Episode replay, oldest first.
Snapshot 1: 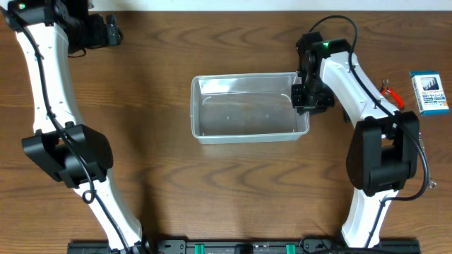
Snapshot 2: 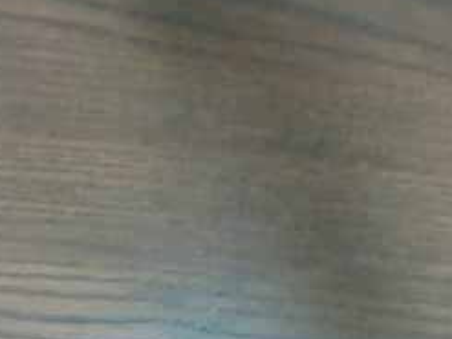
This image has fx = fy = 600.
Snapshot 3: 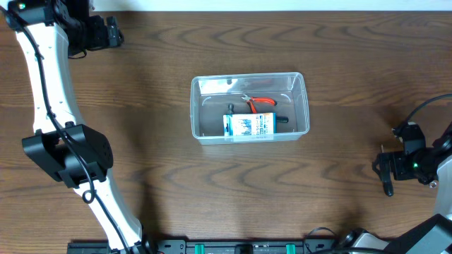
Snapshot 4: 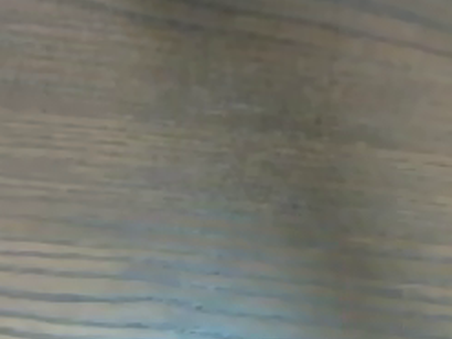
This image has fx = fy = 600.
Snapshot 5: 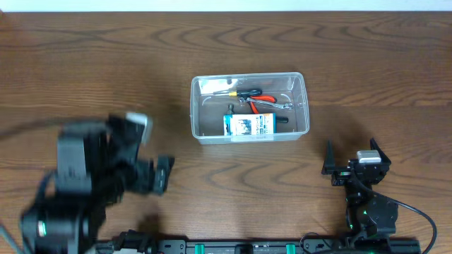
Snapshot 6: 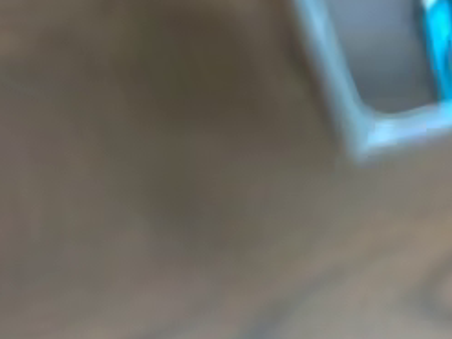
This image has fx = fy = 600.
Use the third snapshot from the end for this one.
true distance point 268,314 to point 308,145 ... 9 centimetres.
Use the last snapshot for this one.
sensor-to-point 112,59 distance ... 41 centimetres.
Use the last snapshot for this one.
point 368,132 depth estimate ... 30 centimetres.
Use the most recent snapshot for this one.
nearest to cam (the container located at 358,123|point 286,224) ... The container located at 358,123.
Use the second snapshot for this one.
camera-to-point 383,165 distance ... 31 centimetres.
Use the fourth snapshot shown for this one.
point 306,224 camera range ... 31 centimetres.
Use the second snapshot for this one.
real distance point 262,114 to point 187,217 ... 7 centimetres.
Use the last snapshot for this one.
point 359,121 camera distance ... 29 centimetres.
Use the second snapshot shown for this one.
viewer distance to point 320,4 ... 32 centimetres.
